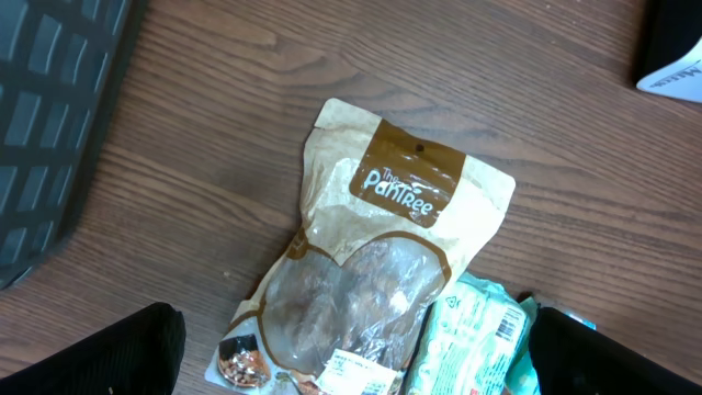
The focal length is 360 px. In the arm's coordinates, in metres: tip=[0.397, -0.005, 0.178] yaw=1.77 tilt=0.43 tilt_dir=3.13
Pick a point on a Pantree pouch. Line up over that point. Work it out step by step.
Pantree pouch: pixel (406, 201)
Spot straight below the gripper: (330, 240)
Gap right in the image ≈ 0.053 m
Gap up in the image ≈ 0.026 m
Image right, in the arm's axes = (cos(yaw), sin(yaw)) = (cos(1.77), sin(1.77)) = (-0.198, 0.980)
Image up, in the arm's axes = (-sin(yaw), cos(yaw)) = (-0.980, -0.198)
Move = gap right × image right + gap up × image up = 0.053 × (-0.198, 0.980) + 0.026 × (-0.980, -0.198) = (-0.036, 0.047) m
Target = tip + move = (0.397, -0.005) + (-0.036, 0.047) = (0.361, 0.042) m
Length of the move = √((-0.036)² + 0.047²) = 0.059 m
Already lined up (within 0.02 m)? 0.059 ≥ 0.02, so no
